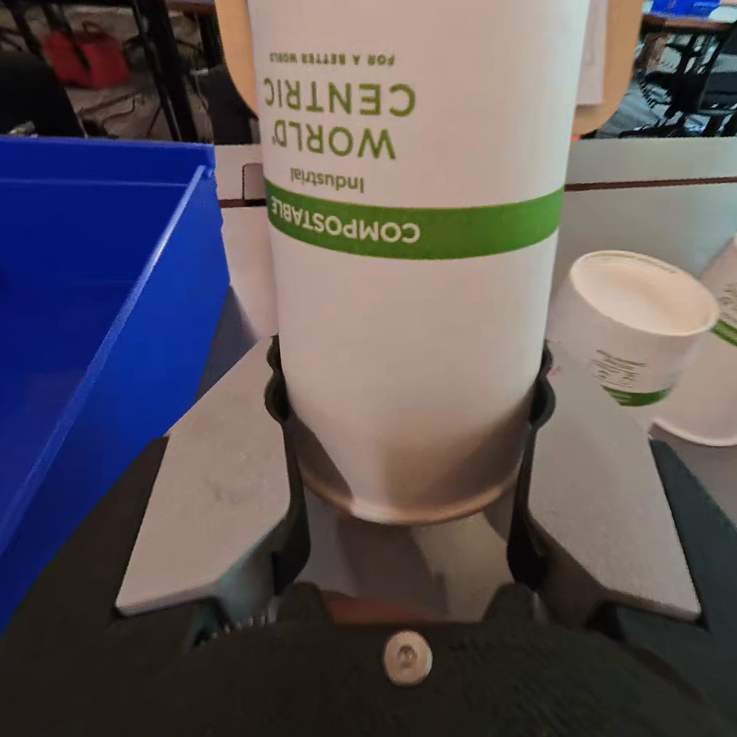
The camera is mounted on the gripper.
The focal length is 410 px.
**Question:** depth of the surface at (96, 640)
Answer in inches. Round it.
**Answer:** 2 inches

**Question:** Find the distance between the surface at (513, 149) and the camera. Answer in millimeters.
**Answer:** 69 millimeters

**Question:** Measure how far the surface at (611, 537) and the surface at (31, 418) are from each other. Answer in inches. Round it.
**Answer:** 12 inches

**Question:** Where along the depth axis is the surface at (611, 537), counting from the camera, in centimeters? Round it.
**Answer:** 6 centimeters

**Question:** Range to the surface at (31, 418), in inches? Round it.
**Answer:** 10 inches

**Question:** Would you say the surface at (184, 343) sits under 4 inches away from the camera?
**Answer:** No

